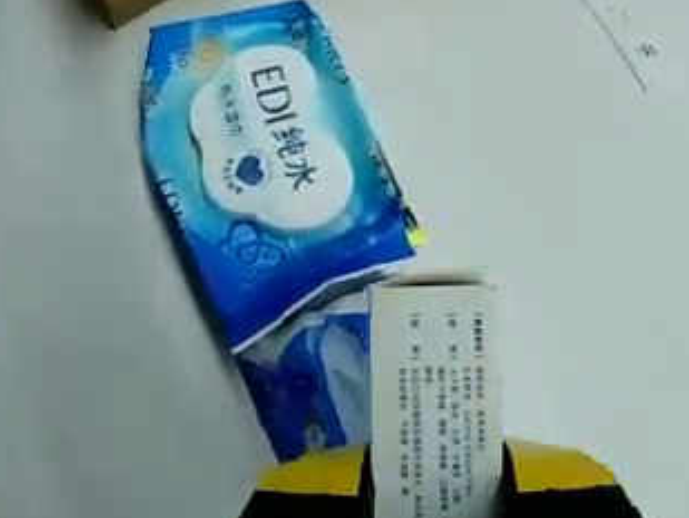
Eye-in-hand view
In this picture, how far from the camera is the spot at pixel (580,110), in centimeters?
29.8 centimeters
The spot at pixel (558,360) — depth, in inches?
9.9 inches
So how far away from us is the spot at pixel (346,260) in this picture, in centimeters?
21.7 centimeters
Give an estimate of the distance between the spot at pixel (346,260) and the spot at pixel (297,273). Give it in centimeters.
2.3 centimeters
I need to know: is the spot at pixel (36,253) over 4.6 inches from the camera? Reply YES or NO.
YES
